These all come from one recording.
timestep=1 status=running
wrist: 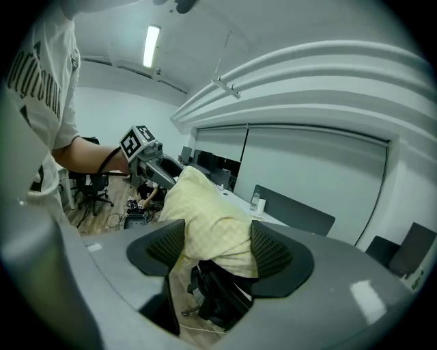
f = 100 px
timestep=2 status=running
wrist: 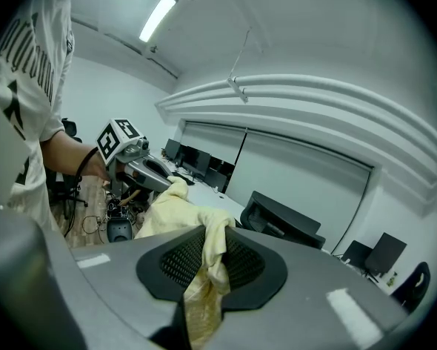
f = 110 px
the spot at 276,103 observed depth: 1.1 meters
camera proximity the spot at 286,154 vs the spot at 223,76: the spot at 286,154
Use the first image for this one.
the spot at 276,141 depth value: 1.2 meters
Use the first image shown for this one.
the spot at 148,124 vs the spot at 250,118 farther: the spot at 148,124
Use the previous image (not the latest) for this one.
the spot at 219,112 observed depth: 1.7 meters
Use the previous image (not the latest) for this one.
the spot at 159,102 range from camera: 2.6 meters
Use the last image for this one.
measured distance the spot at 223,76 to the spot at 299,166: 1.9 meters
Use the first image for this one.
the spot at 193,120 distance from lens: 2.5 meters
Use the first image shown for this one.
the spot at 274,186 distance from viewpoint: 1.2 meters
